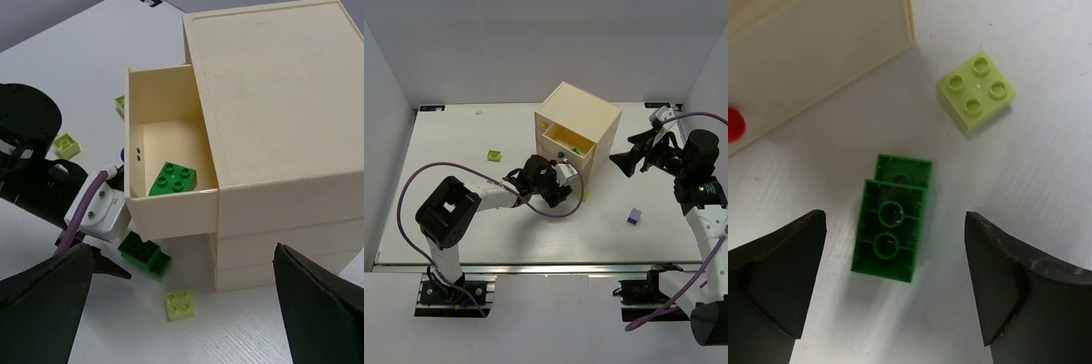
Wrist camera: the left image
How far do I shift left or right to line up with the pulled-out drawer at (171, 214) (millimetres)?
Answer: Left 15 mm.
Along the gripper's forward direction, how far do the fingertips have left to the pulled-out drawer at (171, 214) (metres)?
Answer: 0.087 m.
